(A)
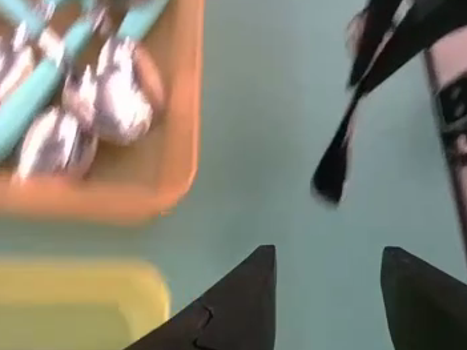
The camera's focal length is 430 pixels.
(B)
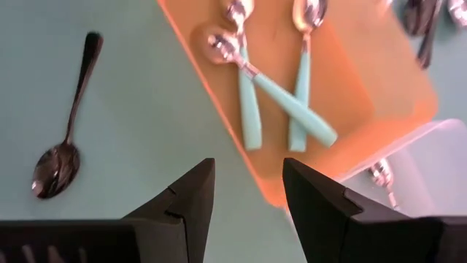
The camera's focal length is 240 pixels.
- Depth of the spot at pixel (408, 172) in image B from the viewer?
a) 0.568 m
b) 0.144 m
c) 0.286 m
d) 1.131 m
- c) 0.286 m
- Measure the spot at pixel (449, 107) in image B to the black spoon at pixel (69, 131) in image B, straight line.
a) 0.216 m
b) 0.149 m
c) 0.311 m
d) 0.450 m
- d) 0.450 m
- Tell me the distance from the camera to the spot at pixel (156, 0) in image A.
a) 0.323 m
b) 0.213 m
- a) 0.323 m
